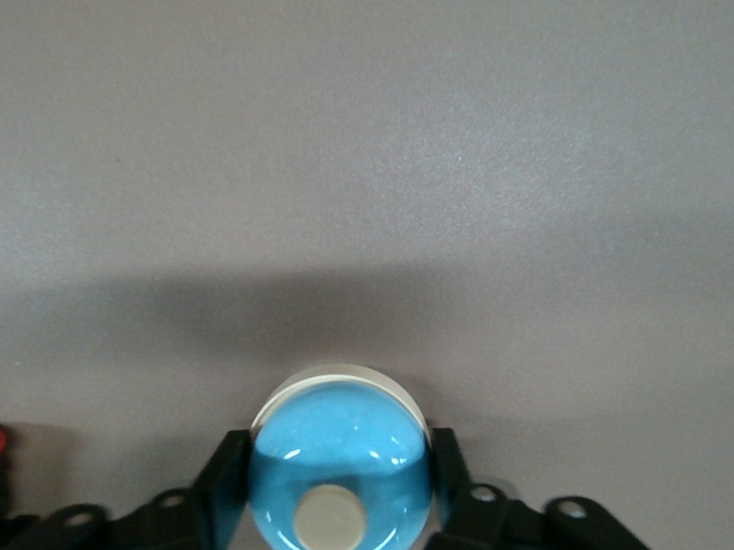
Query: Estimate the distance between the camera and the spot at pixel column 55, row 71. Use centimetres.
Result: 15.4
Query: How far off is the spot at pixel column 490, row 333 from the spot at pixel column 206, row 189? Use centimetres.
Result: 10.7
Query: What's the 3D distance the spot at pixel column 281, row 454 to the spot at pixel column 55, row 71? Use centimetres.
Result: 14.4
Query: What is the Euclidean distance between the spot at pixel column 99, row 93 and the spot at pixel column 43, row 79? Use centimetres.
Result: 1.9
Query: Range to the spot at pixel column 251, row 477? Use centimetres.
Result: 13.8
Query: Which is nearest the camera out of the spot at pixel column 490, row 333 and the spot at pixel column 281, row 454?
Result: spot at pixel column 281, row 454
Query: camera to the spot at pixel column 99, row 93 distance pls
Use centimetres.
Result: 15.4
